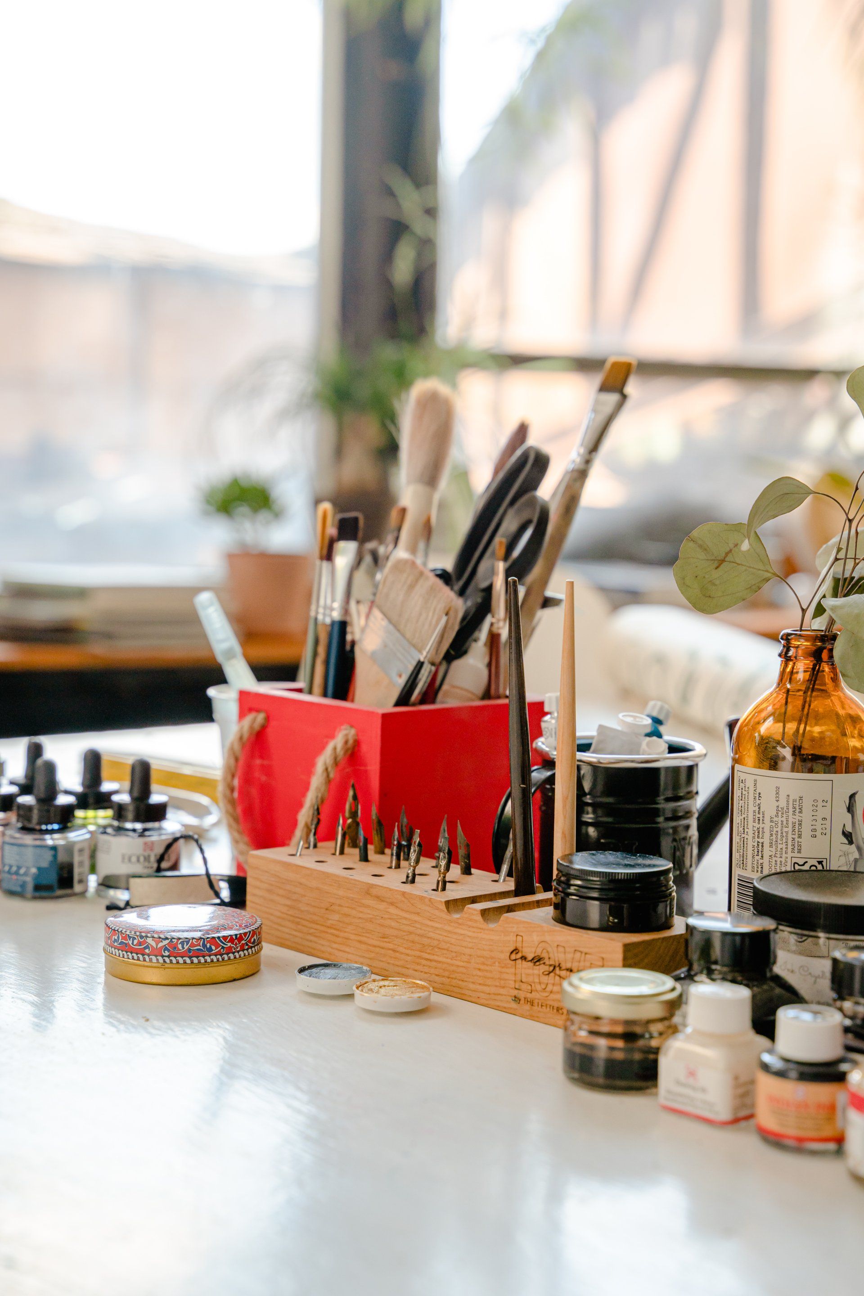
Checking: how far is the wooden pen nib holder from my camera right now? Measure in meters. Leave out the unit.
0.875
I need to know if the wooden-handled brush seen at column 575, row 481 is closer than 0.49m to the camera.
No.
What is the depth value of the wooden dowel stick? Measure in meters. Leave out the unit.
0.854
Tell me the distance from the viewpoint to the red wooden box. Measure in meters. Leave out the unit.
0.974
At what distance from the camera does the point at column 777, row 735 appear? Measure in meters. Leave out the unit.
0.853
How far away from the viewer does the point at column 630, row 883 sit? Measure in meters. Leave out the unit.
0.819
Please estimate how far the wooden dowel stick seen at column 566, row 736 lies from the wooden pen nib holder seen at column 438, row 928. Measure in meters. Leave out the unit.
0.107
